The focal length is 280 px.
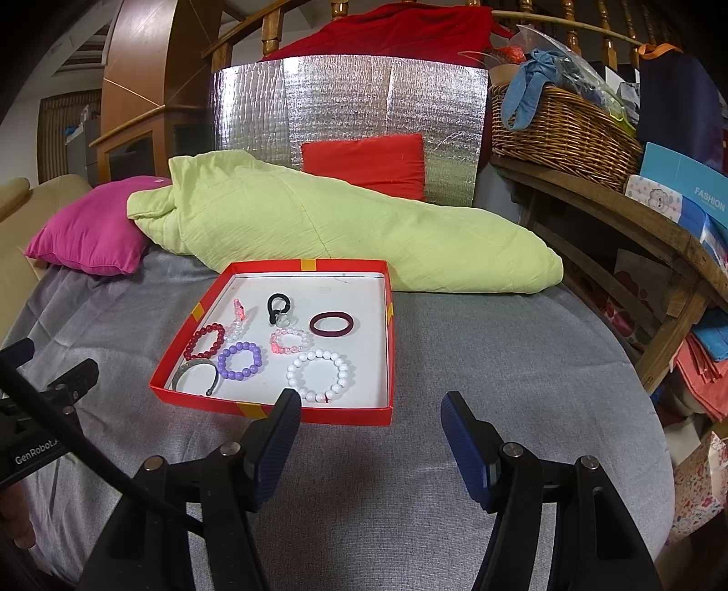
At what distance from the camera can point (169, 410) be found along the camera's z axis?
0.782 feet

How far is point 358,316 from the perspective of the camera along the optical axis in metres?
0.364

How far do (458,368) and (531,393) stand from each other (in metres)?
0.096

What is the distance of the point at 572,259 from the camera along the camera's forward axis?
711mm

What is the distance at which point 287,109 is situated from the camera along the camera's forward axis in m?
0.745

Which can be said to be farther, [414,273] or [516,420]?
[414,273]

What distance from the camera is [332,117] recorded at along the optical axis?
77.2 centimetres

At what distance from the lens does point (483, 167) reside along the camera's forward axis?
871mm

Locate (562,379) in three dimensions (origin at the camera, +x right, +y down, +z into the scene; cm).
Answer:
(25.5, 7.7, 29.8)

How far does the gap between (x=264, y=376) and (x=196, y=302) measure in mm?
225

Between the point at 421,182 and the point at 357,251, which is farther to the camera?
the point at 421,182

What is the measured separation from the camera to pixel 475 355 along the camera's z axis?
0.331 metres

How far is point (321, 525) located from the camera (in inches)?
6.68

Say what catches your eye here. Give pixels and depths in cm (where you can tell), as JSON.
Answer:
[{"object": "shallow red box", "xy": [389, 337], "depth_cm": 31.3}, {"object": "red cushion", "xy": [369, 164], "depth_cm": 80.5}, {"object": "magenta pillow", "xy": [91, 232]}, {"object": "grey sheet", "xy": [455, 364], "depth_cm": 31.8}, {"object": "rolled light-green blanket", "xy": [341, 227], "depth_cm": 42.3}]

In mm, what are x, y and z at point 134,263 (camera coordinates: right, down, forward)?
(-486, -118, 420)

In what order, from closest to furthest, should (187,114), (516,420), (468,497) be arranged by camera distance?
(468,497)
(516,420)
(187,114)

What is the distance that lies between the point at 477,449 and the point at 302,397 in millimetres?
214

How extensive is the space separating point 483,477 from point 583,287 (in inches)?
40.46
